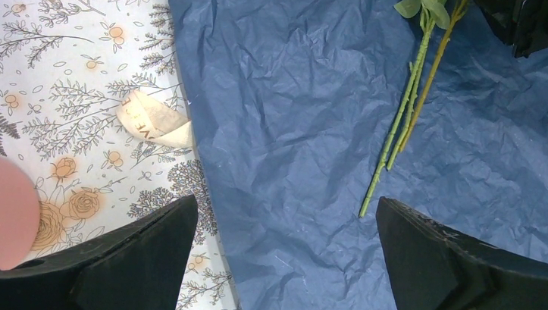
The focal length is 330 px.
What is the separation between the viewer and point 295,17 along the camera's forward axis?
372 millimetres

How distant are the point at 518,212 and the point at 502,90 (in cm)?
15.3

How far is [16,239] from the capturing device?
27.2cm

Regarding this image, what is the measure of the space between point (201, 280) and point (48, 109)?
8.77 inches

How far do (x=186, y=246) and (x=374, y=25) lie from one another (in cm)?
34.9

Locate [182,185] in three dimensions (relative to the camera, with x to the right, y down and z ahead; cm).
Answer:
(-9.1, 3.0, 32.9)

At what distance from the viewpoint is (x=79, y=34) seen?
1.128ft

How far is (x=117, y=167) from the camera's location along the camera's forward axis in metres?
0.324

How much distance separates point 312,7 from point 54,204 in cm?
33.7

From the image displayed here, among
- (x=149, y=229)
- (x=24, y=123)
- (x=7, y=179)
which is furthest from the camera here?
(x=24, y=123)

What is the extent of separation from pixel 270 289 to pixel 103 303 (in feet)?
0.815

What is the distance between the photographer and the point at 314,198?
0.338 m

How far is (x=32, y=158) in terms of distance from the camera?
31.6 cm

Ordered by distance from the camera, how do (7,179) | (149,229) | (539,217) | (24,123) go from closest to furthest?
(149,229) → (7,179) → (24,123) → (539,217)

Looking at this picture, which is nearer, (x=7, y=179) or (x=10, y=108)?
(x=7, y=179)

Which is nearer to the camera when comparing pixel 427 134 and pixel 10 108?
pixel 10 108

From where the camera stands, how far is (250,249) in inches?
12.21

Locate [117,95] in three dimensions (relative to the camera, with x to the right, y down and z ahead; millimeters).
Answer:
(-157, -60, 338)

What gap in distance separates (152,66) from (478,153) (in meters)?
0.383

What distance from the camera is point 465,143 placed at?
376 mm

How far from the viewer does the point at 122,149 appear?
0.328m

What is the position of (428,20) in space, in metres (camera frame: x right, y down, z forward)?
(0.179, -0.156, 0.370)

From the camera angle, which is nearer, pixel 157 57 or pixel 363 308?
pixel 363 308
